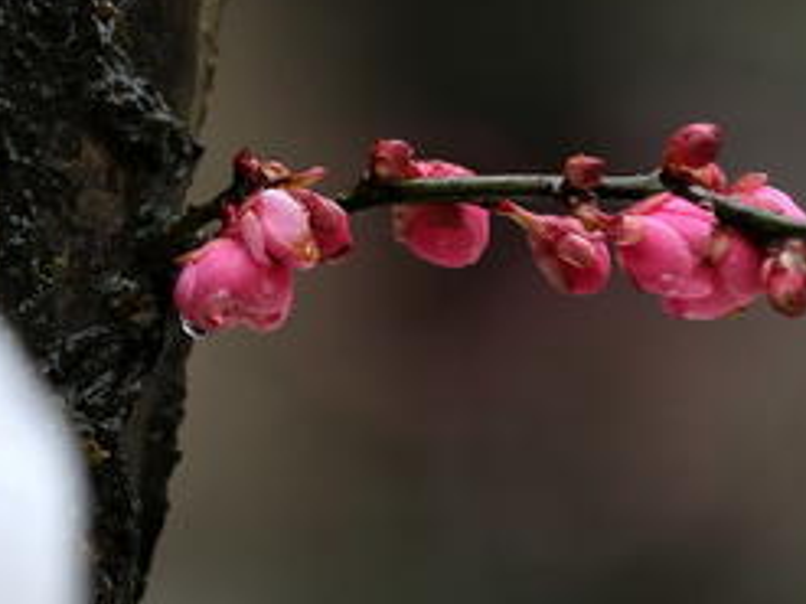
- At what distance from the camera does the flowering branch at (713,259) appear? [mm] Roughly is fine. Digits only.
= 337
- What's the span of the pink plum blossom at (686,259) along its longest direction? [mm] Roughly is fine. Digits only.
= 16
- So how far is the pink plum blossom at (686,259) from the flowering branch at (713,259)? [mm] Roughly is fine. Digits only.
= 3
